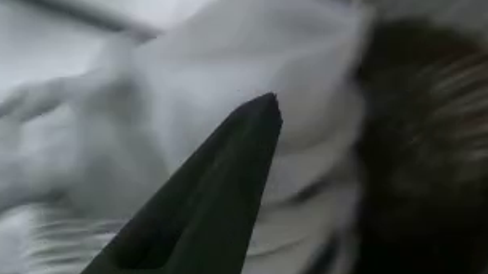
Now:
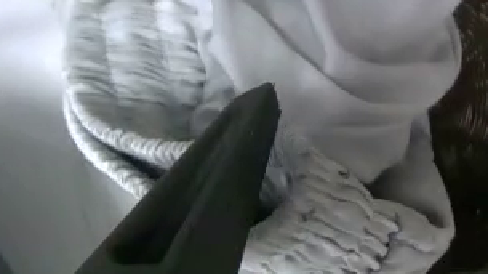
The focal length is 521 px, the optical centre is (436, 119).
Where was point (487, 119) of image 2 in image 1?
[420, 176]
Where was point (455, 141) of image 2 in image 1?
[387, 202]
